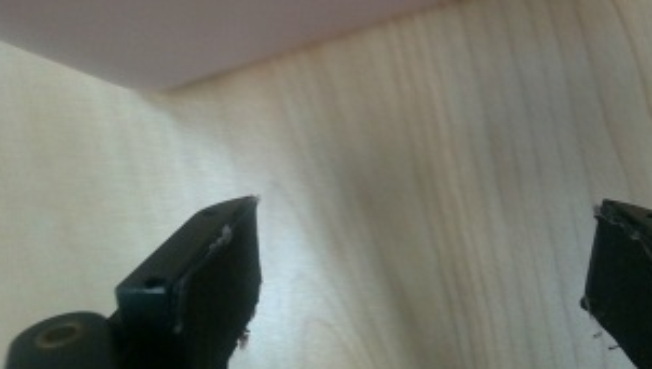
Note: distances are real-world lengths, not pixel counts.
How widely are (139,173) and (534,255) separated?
0.134 meters

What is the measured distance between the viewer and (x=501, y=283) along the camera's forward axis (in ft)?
0.489

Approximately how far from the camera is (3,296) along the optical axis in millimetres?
166

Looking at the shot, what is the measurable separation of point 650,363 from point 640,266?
17 millimetres

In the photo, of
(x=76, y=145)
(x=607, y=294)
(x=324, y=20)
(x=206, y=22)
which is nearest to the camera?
(x=607, y=294)

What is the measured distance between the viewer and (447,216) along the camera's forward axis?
15.1cm

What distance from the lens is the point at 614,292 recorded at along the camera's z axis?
0.086 metres

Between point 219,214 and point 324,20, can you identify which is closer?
point 219,214

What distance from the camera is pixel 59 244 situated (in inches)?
6.46

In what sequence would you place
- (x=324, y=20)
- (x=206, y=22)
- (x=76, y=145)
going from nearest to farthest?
(x=206, y=22) < (x=324, y=20) < (x=76, y=145)

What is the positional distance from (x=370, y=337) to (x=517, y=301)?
0.051 metres

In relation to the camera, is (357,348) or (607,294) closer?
(607,294)

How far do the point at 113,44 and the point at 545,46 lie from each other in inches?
4.94

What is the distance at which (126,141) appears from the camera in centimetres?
16.2

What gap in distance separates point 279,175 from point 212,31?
0.165ft

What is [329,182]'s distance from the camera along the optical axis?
6.12 inches

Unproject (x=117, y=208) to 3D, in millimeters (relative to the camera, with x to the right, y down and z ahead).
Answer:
(-68, 8, 162)

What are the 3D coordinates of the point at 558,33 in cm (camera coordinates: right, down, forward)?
(7.6, -4.9, 14.8)

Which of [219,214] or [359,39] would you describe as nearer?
[219,214]

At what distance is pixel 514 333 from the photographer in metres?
0.148

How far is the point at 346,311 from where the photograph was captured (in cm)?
15.4

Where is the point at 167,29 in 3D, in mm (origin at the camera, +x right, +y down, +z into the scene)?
(-37, -37, 117)

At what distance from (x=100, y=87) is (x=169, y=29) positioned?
0.059 metres
